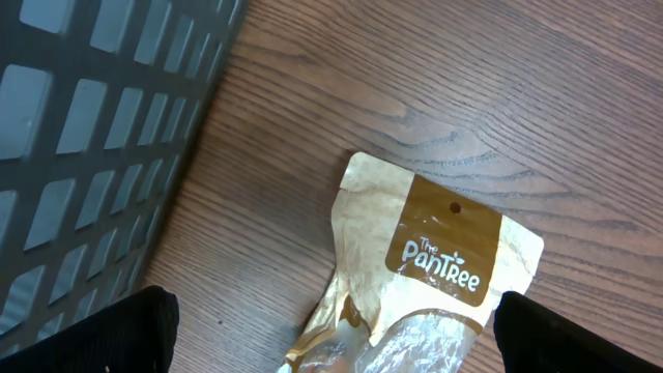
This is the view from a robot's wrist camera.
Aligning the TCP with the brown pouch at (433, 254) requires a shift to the right.
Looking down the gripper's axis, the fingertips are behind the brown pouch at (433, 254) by 9.9 centimetres.
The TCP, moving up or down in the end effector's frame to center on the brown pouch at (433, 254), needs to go 5.7 centimetres down.
